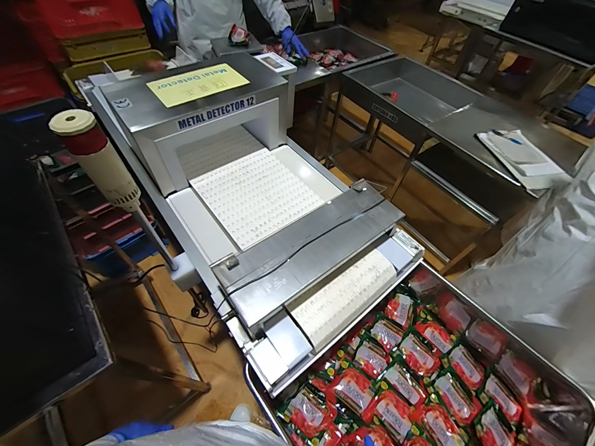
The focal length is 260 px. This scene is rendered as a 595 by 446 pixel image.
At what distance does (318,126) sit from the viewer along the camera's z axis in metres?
1.740

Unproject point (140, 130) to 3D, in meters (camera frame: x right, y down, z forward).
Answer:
(-0.399, -0.235, 0.656)

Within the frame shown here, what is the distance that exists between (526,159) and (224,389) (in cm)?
164.6

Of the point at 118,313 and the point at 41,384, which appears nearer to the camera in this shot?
the point at 41,384

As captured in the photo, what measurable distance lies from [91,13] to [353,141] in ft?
6.426

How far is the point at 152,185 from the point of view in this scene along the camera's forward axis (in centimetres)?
80.7

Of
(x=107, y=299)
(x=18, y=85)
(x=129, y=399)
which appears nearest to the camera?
(x=129, y=399)

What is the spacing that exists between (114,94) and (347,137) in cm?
170.6

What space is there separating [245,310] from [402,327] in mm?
660

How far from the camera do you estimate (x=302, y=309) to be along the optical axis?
61.2 cm

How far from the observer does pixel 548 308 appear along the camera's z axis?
693 millimetres

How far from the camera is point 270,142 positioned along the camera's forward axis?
0.941 meters

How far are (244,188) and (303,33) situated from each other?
1556mm

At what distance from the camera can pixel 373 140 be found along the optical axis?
2.187 meters

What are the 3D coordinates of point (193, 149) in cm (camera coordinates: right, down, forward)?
(-37.6, -26.4, 92.8)

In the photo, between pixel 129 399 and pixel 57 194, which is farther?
pixel 129 399

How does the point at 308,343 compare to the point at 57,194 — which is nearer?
the point at 308,343

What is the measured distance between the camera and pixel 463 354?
887 millimetres

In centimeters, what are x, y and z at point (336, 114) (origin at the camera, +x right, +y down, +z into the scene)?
(24.8, -70.0, 165.6)

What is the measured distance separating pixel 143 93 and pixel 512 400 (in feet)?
4.923

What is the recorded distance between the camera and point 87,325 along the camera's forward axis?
19.73 inches

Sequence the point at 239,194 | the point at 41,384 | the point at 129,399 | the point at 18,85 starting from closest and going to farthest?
the point at 41,384 → the point at 239,194 → the point at 129,399 → the point at 18,85

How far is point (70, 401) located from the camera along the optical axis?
1.070m
